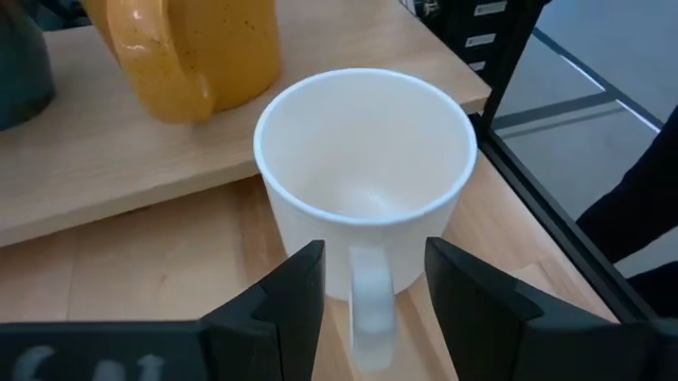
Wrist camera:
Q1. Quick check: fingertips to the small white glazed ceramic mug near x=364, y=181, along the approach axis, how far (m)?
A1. Estimated 0.077 m.

